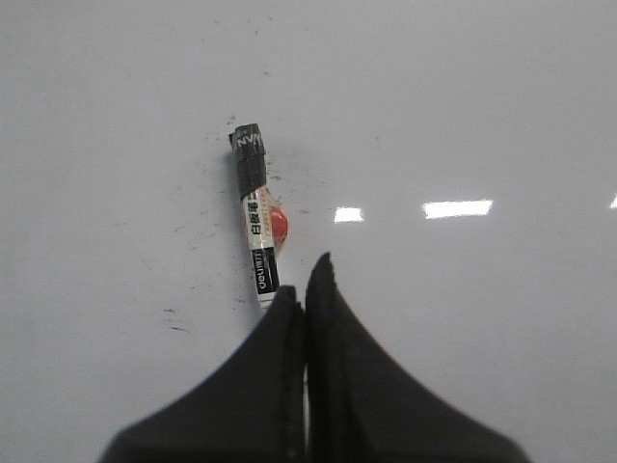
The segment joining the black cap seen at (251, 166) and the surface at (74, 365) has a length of 17.8 cm.
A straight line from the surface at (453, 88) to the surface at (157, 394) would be 29.2 cm long.
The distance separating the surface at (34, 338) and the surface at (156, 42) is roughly 21.8 cm.
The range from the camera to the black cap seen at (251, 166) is 30.1 cm.
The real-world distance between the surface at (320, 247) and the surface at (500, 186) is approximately 13.3 cm.
